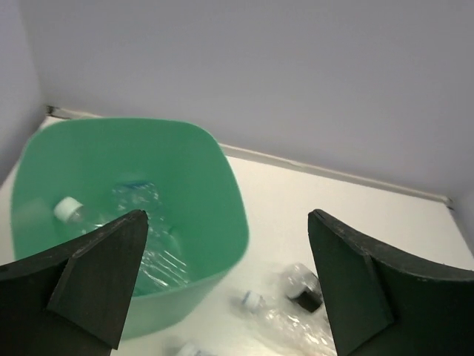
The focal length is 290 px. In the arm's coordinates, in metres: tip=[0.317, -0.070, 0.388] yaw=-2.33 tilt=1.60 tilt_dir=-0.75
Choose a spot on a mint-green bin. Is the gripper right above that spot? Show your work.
Mint-green bin: pixel (76, 159)
Spot straight below the gripper: (158, 354)
Offset right in the image ≈ -0.140 m
Offset up in the image ≈ 0.152 m
Image right, in the arm's axes = (cos(yaw), sin(yaw)) = (cos(-2.33), sin(-2.33)) = (-0.688, -0.725)
Image up, in the arm's axes = (-sin(yaw), cos(yaw)) = (0.725, -0.688)
Move = offset right * image right + offset up * image up = -0.140 * (-0.688, -0.725) + 0.152 * (0.725, -0.688) = (0.207, -0.003) m
Goal = tip + move = (0.317, -0.070) + (0.207, -0.003) = (0.524, -0.073) m
Distance to move = sqrt(0.207^2 + (-0.003)^2) = 0.207 m
Lined up (within 0.02 m)? 0.207 >= 0.02, so no
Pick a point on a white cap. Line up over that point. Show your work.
White cap: pixel (68, 205)
Spot straight below the gripper: (158, 354)
Offset right in the image ≈ -0.144 m
Offset up in the image ≈ 0.121 m
Image right, in the arm's axes = (cos(yaw), sin(yaw)) = (cos(-2.33), sin(-2.33)) = (-0.688, -0.725)
Image up, in the arm's axes = (-sin(yaw), cos(yaw)) = (0.725, -0.688)
Move = offset right * image right + offset up * image up = -0.144 * (-0.688, -0.725) + 0.121 * (0.725, -0.688) = (0.187, 0.021) m
Goal = tip + move = (0.317, -0.070) + (0.187, 0.021) = (0.504, -0.049) m
Distance to move = sqrt(0.187^2 + 0.021^2) = 0.188 m
Lined up already (within 0.02 m)? 0.188 >= 0.02, so no
